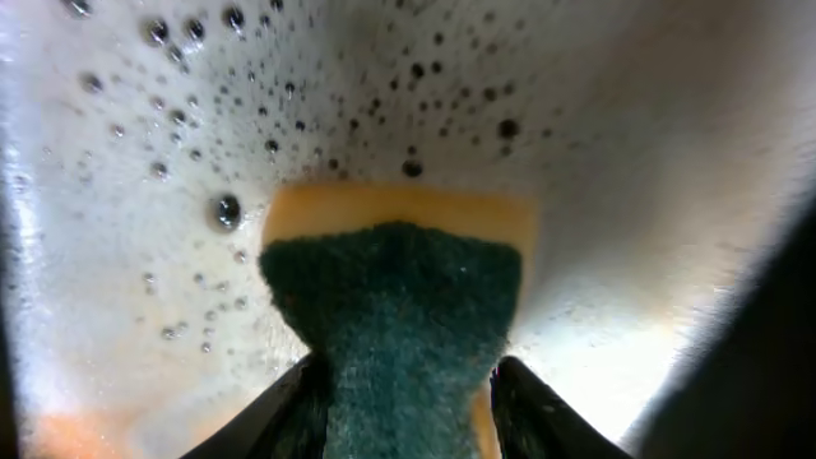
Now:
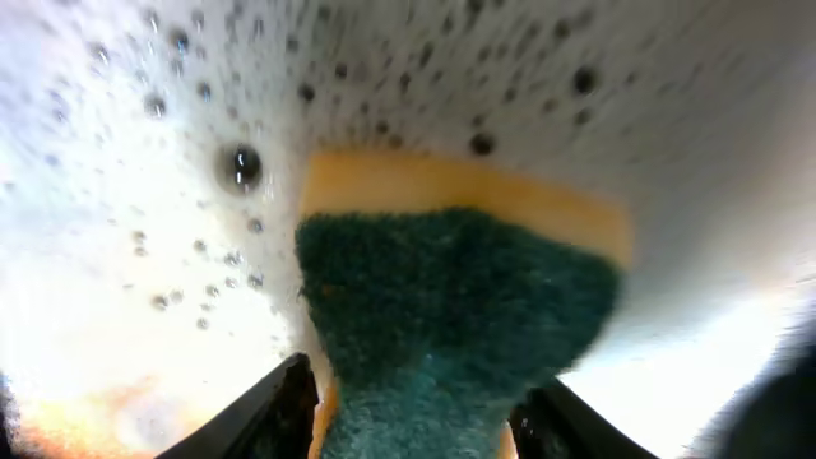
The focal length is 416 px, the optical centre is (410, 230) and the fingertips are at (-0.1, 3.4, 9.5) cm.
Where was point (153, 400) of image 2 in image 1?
[163, 417]
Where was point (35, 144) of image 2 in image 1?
[65, 204]
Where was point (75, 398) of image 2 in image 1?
[87, 417]
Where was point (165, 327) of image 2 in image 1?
[172, 351]
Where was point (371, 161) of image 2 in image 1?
[321, 191]
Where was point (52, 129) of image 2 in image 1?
[79, 191]
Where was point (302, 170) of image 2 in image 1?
[269, 206]
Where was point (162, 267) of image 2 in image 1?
[168, 301]
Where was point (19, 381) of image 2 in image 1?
[38, 401]
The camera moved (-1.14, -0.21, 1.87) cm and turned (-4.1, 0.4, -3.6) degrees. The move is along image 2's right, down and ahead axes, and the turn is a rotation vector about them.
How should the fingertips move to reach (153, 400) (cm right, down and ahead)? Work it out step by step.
In image 1: (163, 417)
Lens distortion: small
Corrected for the turn = (163, 417) rotated by (4.1, -0.4, 3.6) degrees = (156, 368)
Shift in y = 368 - 400 = -32 px
Pixels from centre = 368 - 230 = 138 px
Depth = (focal length * move down - pixels from centre * move ahead) / shift = (416 * (-0.21) - 138 * 1.87) / (-32) = (-87.36 - 258.06) / (-32) = -345.42 / (-32) = 10.8 cm
Right of the camera: about -6.8 cm
Down from the camera: about 4.5 cm
From the fingertips = (right, down, depth) - fingertips = (-6.8, 4.5, 10.8) - (-0.1, 3.4, 9.5) = (-6.7, 1.1, 1.3) cm
Would closing now pinch that exact spot? no
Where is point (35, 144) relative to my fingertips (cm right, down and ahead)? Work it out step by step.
In image 1: (65, 204)
Lens distortion: small
Corrected for the turn = (65, 204) rotated by (4.1, -0.4, 3.6) degrees = (60, 152)
Shift in x = 60 - 35 = 25 px
Pixels from centre = 60 - 410 = -350 px
Depth = (focal length * move right - pixels from centre * move ahead) / shift = (416 * (-1.14) - (-350) * 1.87) / 25 = (-474.24 - (-654.5)) / 25 = 180.26 / 25 = 7.2 cm
Right of the camera = (x - centre x) * depth / focal length = (35 - 410) * 7.2 / 416 = -6.5 cm
Down from the camera = (y - centre y) * depth / focal length = (144 - 230) * 7.2 / 416 = -1.5 cm
From the fingertips = (right, down, depth) - fingertips = (-6.5, -1.5, 7.2) - (-0.1, 3.4, 9.5) = (-6.4, -4.9, -2.3) cm
Would closing now pinch that exact spot? no
